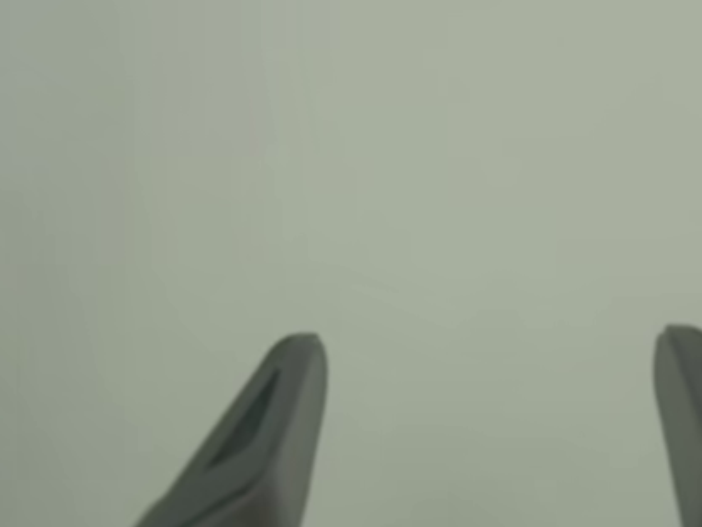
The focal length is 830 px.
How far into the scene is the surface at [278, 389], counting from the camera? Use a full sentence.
From the lens, the surface at [278, 389] is about 9.9 cm away.
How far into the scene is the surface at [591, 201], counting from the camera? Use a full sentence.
From the lens, the surface at [591, 201] is about 49.6 cm away.
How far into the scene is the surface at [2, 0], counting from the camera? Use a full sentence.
From the lens, the surface at [2, 0] is about 58.2 cm away.
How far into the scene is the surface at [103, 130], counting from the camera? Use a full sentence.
From the lens, the surface at [103, 130] is about 58.7 cm away.
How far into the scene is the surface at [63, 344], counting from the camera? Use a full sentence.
From the lens, the surface at [63, 344] is about 65.3 cm away.
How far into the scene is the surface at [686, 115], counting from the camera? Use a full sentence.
From the lens, the surface at [686, 115] is about 46.5 cm away.
